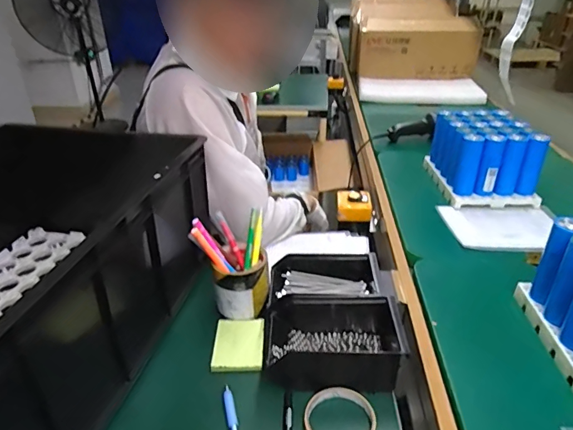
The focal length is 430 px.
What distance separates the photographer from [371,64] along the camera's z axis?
1.793 m

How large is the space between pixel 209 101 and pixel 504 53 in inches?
28.68

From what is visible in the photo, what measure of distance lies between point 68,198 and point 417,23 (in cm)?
154.3

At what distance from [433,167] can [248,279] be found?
60.3 centimetres

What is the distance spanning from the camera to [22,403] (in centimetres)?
53.9

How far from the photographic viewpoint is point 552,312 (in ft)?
1.867

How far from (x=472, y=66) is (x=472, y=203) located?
3.818 feet

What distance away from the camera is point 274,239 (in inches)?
33.66

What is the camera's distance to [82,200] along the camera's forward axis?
0.929m

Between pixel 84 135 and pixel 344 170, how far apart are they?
0.988 m

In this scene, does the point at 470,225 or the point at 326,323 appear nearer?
the point at 326,323

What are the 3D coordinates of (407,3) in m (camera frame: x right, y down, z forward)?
(0.567, -0.989, 2.002)

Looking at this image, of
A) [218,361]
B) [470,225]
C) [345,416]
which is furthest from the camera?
[470,225]

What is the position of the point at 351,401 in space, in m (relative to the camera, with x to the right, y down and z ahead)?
(0.082, 0.235, 0.541)

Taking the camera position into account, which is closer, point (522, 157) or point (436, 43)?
point (522, 157)

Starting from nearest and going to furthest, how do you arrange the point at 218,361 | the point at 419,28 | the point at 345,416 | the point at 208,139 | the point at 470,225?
the point at 345,416 → the point at 218,361 → the point at 208,139 → the point at 470,225 → the point at 419,28

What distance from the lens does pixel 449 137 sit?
0.924 m

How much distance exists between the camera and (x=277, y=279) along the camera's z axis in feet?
2.304

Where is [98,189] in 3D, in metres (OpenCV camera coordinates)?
(-0.420, -0.058, 0.953)

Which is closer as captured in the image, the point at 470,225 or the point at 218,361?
the point at 218,361

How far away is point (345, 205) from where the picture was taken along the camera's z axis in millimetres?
922

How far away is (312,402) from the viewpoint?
0.537 metres

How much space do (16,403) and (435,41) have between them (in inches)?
70.97
